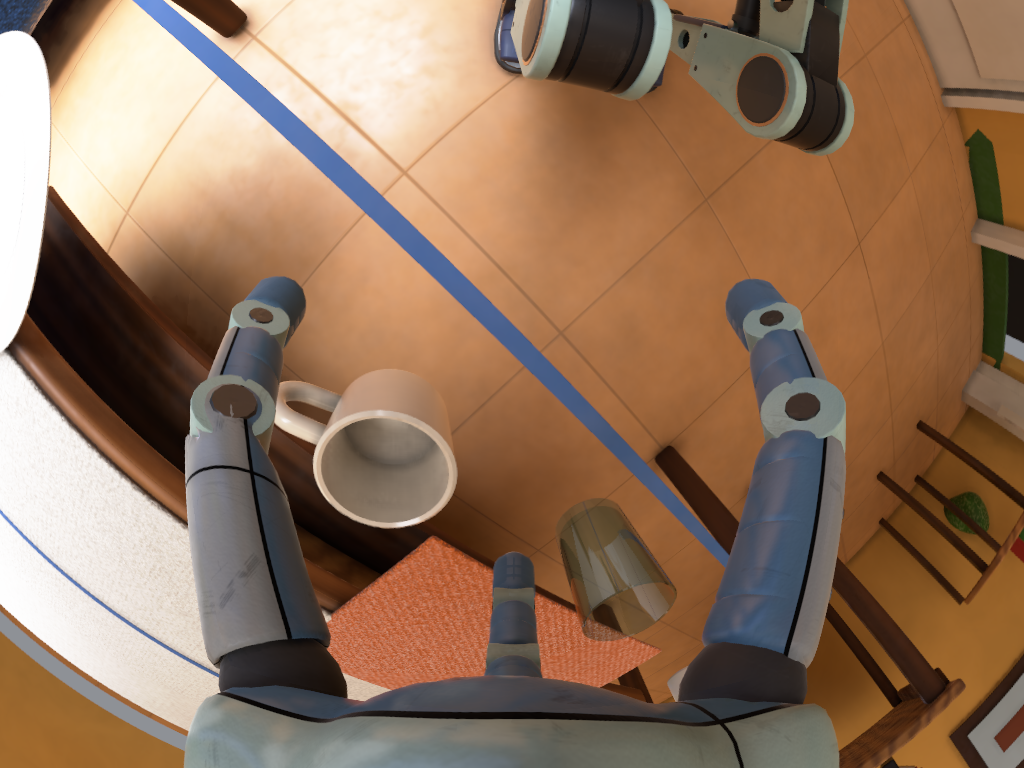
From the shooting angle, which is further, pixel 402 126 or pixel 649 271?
pixel 649 271

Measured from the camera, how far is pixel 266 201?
1.686ft

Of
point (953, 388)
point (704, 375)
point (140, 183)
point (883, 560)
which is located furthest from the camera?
point (883, 560)

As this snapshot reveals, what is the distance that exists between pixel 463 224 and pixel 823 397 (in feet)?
1.950

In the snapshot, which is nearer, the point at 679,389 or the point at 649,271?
the point at 649,271

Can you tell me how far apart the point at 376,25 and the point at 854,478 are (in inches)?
70.85

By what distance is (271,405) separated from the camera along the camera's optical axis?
0.072 m

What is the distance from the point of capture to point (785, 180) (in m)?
0.635

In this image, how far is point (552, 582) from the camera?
96.0 cm

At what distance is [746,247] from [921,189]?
80.0cm

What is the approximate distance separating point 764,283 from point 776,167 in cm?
78.7

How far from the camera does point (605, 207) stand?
61.4cm

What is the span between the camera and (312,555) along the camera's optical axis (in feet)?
1.449

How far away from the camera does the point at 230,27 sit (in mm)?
355

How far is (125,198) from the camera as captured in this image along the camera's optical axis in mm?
440

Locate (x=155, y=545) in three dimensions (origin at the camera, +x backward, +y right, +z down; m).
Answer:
(-0.245, -0.306, 0.139)

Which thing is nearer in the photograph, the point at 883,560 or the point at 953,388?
the point at 953,388

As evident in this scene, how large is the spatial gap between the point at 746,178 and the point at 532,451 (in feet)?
2.182

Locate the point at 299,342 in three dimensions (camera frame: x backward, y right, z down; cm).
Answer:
(-61.5, -34.5, -6.7)

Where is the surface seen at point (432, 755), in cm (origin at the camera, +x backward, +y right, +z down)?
(-1.9, -0.5, 2.4)

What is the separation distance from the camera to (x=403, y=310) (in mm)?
628

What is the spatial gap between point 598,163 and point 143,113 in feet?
2.557

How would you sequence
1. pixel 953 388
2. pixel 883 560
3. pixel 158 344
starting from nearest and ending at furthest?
pixel 158 344 < pixel 953 388 < pixel 883 560
